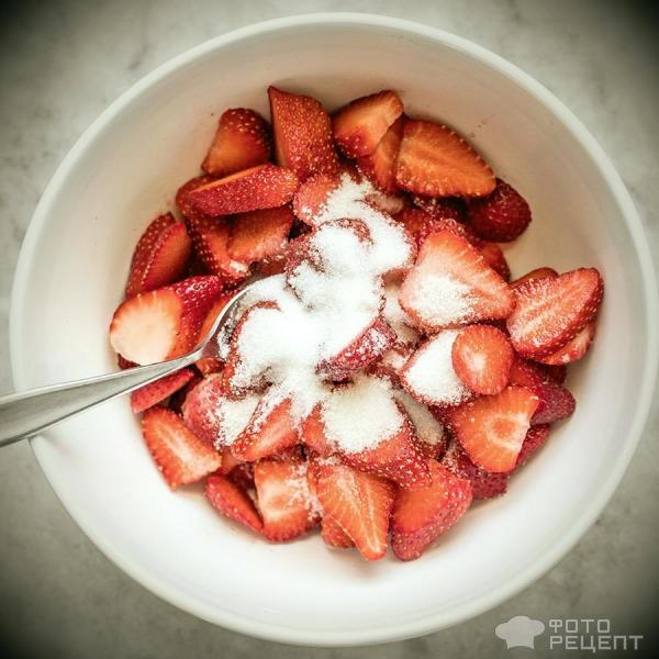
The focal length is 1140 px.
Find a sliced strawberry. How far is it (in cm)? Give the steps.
Position in the image: (163, 320)
Edges: (114, 349), (222, 285)
Size in pixels = √((222 - 114)² + (349 - 285)²) = 126 px
Actual size ≈ 4.0 cm
Depth = focal length × actual size / size in pixels = 1140 × 4.0 / 126 = 36.2 cm
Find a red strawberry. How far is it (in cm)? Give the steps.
Position in the image: (453, 286)
Edges: (408, 274), (513, 301)
Size in pixels = √((513 - 408)² + (301 - 274)²) = 108 px
Actual size ≈ 3.4 cm
Depth = focal length × actual size / size in pixels = 1140 × 3.4 / 108 = 35.9 cm
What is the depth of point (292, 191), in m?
0.363
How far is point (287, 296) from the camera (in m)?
0.366
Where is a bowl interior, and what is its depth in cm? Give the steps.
Position in the image: (148, 187)
Edges: (285, 24), (355, 639)
Size in pixels = √((355 - 285)² + (639 - 24)²) = 619 px
Actual size ≈ 19.3 cm
Depth = focal length × actual size / size in pixels = 1140 × 19.3 / 619 = 35.5 cm
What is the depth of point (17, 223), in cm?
41.7
